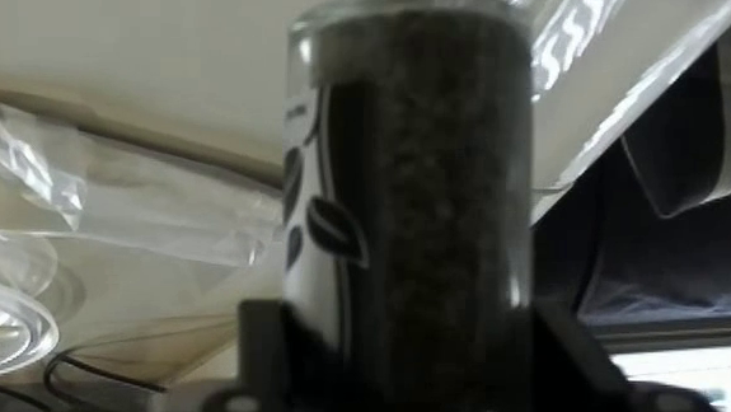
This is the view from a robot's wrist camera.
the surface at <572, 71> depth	26 centimeters
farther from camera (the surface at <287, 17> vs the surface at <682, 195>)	the surface at <682, 195>
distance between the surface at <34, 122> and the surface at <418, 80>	13 centimeters
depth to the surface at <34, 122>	23 centimeters
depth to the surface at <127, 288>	38 centimeters
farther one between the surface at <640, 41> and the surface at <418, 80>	the surface at <640, 41>
